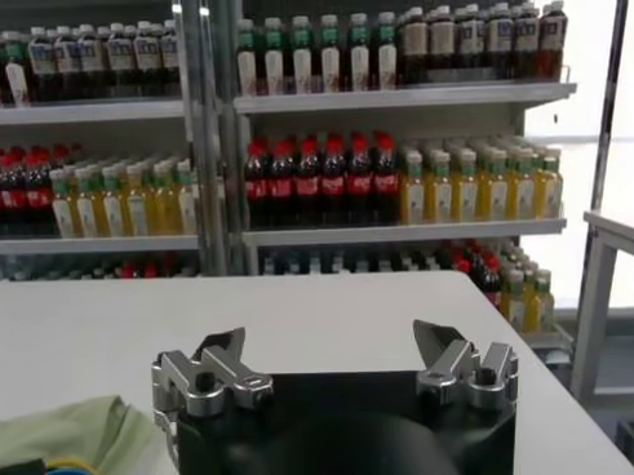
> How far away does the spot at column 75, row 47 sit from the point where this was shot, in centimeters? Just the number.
111.8
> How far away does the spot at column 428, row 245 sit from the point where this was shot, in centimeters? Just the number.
136.8
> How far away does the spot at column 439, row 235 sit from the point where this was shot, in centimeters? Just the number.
113.5
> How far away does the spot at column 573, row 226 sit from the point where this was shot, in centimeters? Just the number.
153.3
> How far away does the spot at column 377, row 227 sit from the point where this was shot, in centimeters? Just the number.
114.4
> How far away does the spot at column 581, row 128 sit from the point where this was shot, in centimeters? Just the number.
143.6
